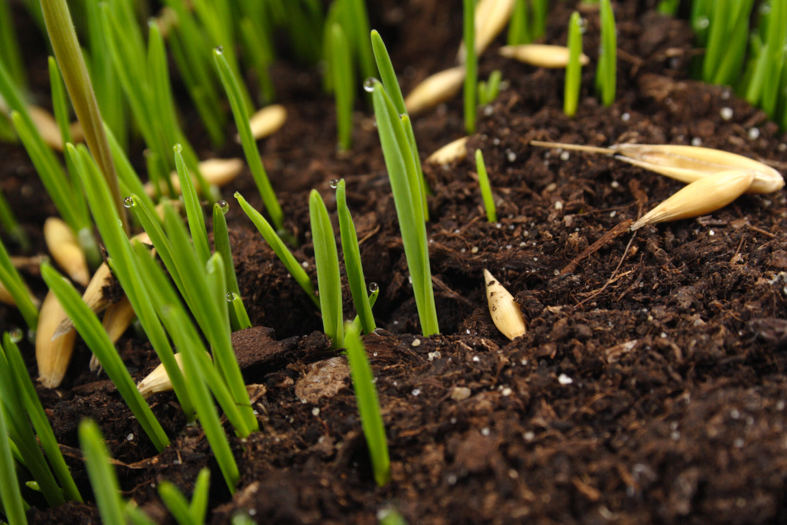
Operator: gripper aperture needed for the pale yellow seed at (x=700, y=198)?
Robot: 0.003 meters
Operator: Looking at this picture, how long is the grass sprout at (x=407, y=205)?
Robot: 0.021 meters
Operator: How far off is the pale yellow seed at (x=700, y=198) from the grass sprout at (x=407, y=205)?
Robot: 0.032 meters
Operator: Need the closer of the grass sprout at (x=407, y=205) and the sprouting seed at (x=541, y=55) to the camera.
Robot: The grass sprout
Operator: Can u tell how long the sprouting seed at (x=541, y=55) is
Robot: 0.011 meters
